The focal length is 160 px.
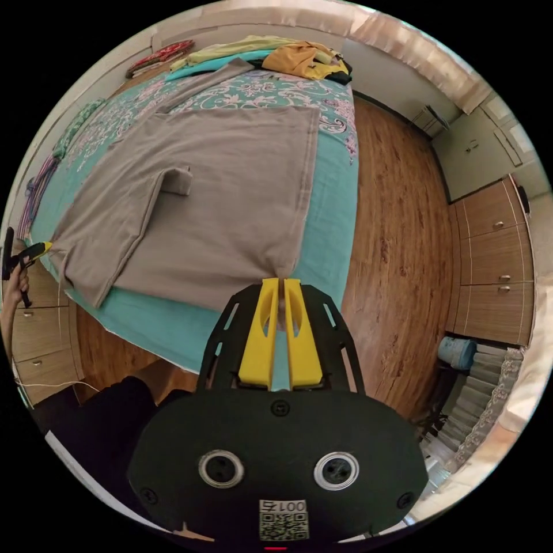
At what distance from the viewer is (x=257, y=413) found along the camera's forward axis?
0.042 meters

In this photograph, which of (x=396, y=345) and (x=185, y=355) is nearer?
(x=185, y=355)

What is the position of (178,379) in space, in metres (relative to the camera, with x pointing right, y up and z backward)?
(-0.576, -0.562, -0.732)

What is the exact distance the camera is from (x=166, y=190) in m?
0.203

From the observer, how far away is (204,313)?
212mm

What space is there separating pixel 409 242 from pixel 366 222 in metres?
0.399

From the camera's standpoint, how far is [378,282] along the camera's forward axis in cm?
84.6

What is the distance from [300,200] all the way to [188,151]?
0.233 m

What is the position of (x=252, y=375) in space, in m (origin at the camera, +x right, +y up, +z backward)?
(-0.010, -0.038, -0.060)

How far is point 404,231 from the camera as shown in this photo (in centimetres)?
88.4

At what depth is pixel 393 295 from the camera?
858 millimetres

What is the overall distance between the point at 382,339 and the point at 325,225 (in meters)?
0.951

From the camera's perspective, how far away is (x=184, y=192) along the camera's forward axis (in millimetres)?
206

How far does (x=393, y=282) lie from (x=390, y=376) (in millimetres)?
652

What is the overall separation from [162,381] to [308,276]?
0.648 m

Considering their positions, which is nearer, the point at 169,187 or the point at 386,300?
the point at 169,187

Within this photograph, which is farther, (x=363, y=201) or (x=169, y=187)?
(x=363, y=201)

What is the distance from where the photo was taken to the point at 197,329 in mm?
211

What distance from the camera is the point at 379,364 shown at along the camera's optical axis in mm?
842

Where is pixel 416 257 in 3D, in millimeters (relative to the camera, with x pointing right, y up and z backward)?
(978, 173, -892)

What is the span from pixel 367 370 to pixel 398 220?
0.996 m
